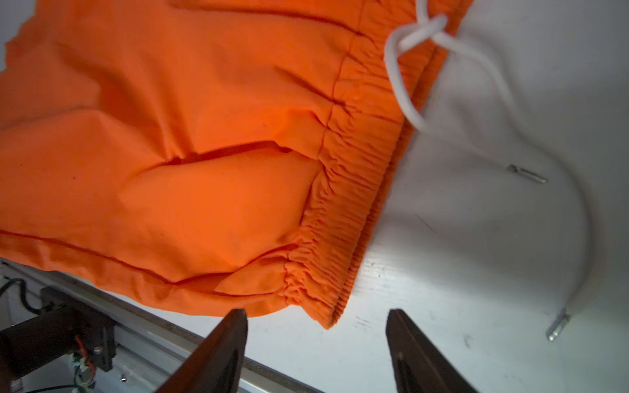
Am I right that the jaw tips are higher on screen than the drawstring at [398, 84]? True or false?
false
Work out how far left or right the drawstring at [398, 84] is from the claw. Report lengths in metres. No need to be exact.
right: 0.04 m
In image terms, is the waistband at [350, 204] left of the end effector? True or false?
false
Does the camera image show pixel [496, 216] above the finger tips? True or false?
true
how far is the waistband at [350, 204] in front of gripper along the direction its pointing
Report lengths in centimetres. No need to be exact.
6 cm
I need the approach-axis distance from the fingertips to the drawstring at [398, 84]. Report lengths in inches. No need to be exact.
3 in
